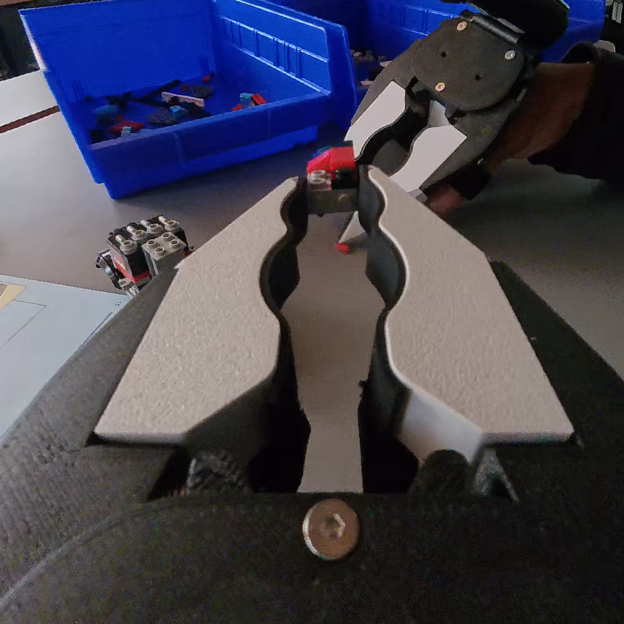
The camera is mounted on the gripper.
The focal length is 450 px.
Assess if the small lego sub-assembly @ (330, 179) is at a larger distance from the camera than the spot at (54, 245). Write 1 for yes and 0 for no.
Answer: 0
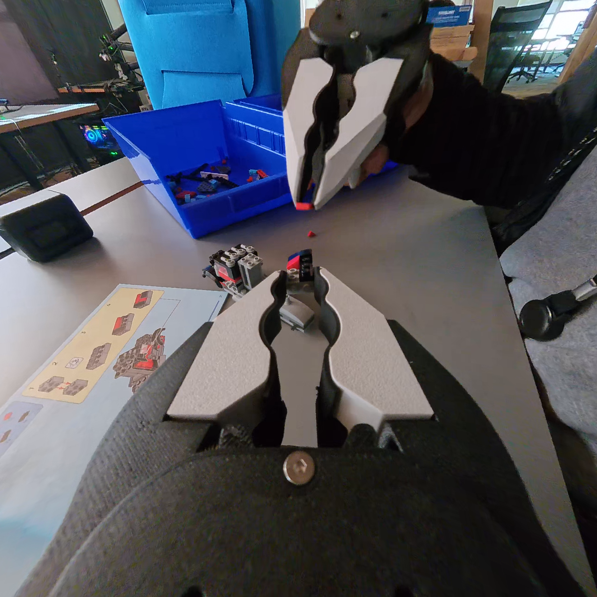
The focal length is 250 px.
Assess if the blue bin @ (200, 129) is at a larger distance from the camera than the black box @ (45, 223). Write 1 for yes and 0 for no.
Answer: 1
